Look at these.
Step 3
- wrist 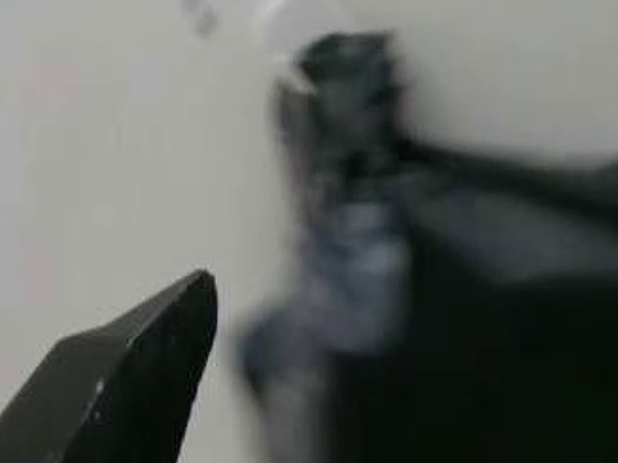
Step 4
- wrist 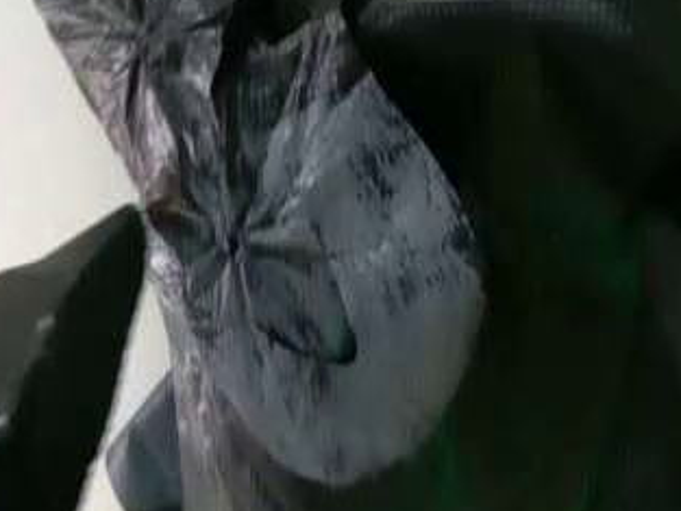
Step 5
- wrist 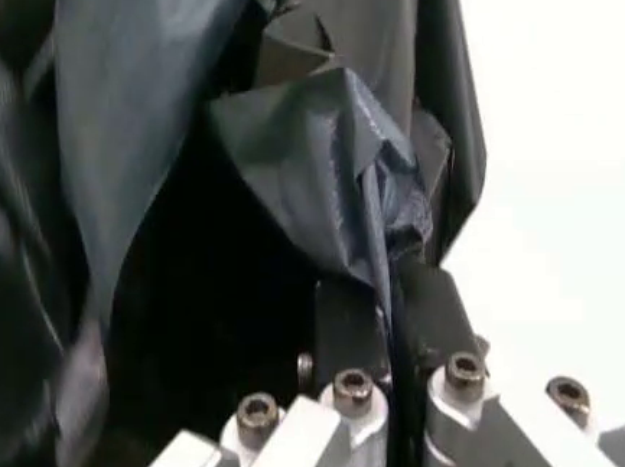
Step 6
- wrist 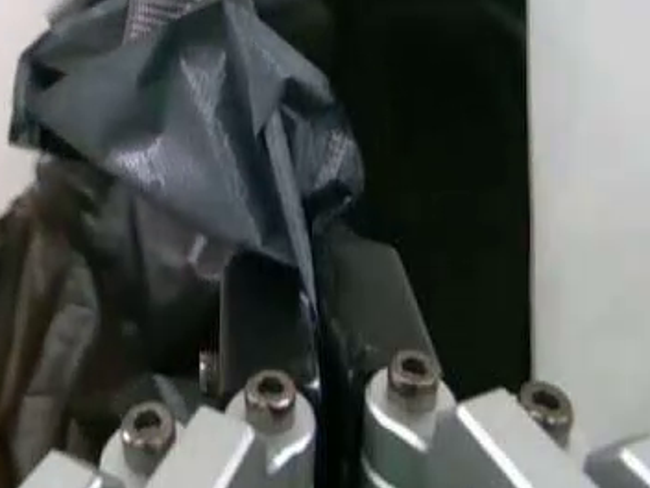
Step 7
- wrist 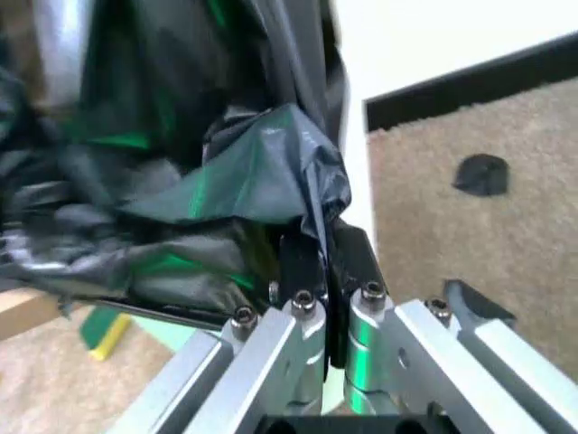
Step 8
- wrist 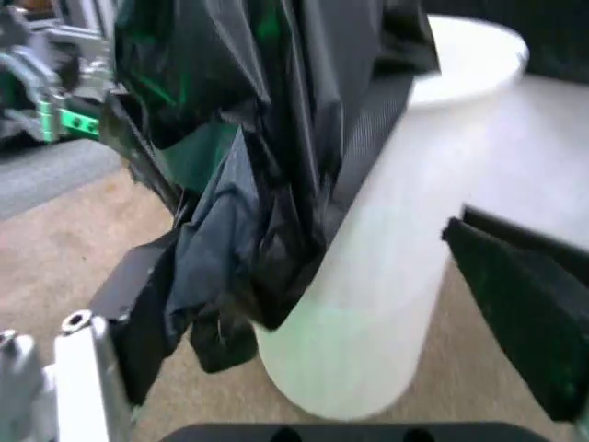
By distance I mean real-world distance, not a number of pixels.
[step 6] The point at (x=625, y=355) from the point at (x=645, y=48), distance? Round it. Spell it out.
seven inches

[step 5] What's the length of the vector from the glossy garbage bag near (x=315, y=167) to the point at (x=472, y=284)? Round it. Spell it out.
nine inches

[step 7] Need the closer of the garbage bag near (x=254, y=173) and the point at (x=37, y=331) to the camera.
the garbage bag near (x=254, y=173)

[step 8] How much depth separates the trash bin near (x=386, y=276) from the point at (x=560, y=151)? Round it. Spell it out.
seven inches

